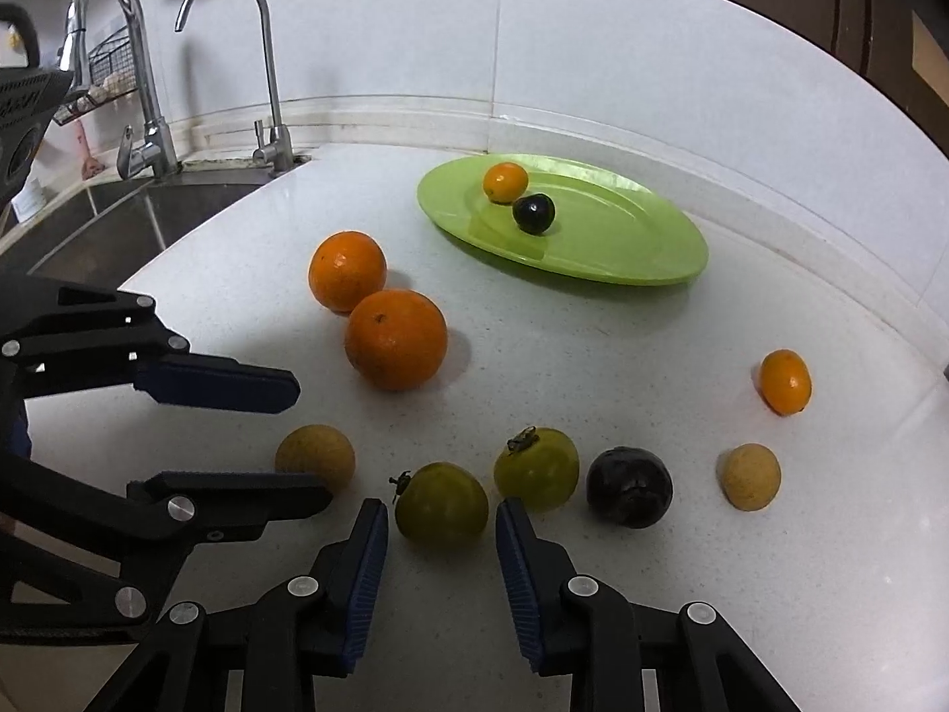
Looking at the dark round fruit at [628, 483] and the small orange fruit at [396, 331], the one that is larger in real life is the small orange fruit.
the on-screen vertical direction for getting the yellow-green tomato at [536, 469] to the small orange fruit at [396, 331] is up
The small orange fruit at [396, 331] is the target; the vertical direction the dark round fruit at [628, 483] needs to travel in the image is up.
